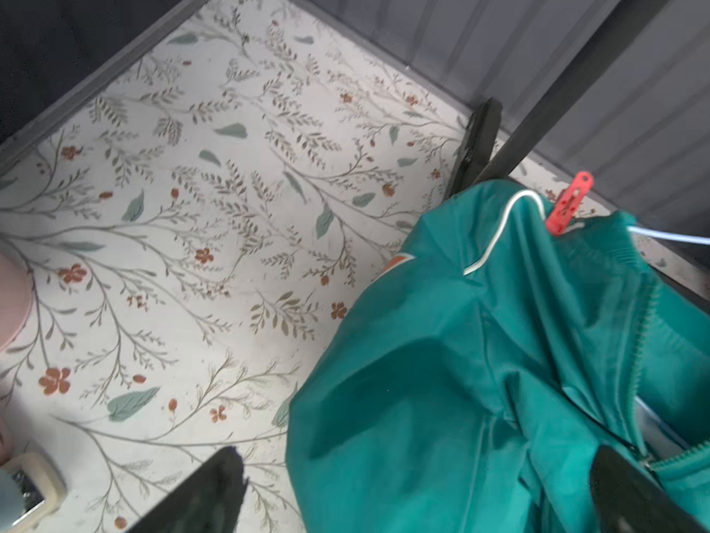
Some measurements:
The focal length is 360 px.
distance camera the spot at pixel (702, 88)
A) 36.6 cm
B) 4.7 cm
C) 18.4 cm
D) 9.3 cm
A

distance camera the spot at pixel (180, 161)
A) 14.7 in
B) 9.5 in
A

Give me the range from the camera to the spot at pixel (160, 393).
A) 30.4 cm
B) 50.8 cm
A

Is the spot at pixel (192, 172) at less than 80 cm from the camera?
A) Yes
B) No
A

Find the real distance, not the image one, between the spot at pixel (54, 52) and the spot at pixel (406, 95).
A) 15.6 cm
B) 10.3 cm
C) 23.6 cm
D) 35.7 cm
D

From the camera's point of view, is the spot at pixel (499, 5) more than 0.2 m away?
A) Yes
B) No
A

